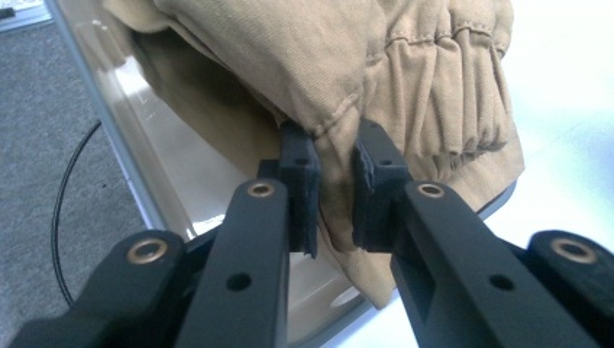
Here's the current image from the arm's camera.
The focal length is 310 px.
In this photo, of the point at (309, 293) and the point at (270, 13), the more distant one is the point at (309, 293).
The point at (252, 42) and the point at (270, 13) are 1.0 centimetres apart.
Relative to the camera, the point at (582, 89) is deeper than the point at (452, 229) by 27.3 centimetres.
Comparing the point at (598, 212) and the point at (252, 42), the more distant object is the point at (598, 212).
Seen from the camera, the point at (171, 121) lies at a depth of 23.8 centimetres.
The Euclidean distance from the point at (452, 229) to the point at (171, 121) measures 22.4 centimetres.
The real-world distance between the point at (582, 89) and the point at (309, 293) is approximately 36.6 centimetres.
